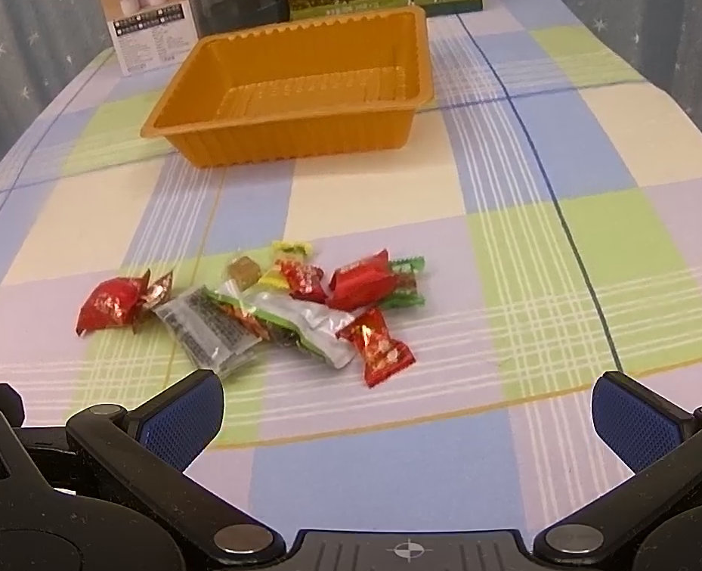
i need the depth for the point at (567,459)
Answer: 282 millimetres.
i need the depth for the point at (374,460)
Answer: 307 millimetres.
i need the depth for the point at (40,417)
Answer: 364 millimetres.
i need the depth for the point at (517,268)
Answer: 386 millimetres.
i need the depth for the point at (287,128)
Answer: 490 millimetres.
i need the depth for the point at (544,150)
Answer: 476 millimetres.
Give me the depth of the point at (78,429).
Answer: 84 millimetres.
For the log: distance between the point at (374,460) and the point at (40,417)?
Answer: 248 millimetres.
